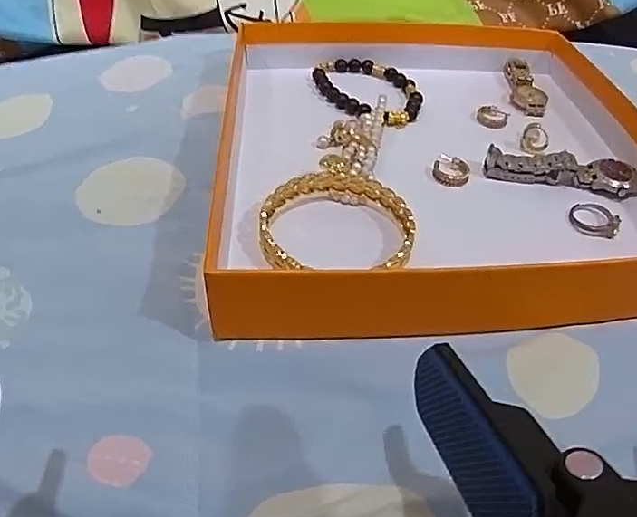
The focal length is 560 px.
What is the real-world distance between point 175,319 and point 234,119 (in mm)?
98

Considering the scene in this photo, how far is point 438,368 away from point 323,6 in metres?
0.378

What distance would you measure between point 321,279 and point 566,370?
0.091 metres

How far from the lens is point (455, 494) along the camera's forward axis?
14.6cm

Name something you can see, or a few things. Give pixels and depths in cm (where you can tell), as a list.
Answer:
- silver ring (594, 220)
- gold bangle (339, 218)
- black bead bracelet (361, 87)
- small gold watch (525, 87): 30.5 cm
- silver watch (561, 168): 24.3 cm
- orange box lid (466, 300): 17.2 cm

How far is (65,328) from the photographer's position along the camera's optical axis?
18.2cm

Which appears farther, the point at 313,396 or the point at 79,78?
the point at 79,78

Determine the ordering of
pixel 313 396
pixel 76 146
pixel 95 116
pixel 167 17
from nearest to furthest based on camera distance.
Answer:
1. pixel 313 396
2. pixel 76 146
3. pixel 95 116
4. pixel 167 17

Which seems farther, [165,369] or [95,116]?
[95,116]

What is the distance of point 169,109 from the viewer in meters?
0.288

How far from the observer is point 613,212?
236mm

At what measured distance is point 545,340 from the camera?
183 mm

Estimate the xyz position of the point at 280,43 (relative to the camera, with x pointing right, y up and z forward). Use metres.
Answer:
(-0.020, 0.127, 0.314)

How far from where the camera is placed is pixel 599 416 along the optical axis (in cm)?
16.1

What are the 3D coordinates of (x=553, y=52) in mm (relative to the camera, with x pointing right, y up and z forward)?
(158, 126, 324)

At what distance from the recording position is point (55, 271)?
0.659 feet

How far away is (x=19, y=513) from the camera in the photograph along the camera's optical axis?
0.132 metres

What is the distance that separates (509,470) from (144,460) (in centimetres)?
10.7
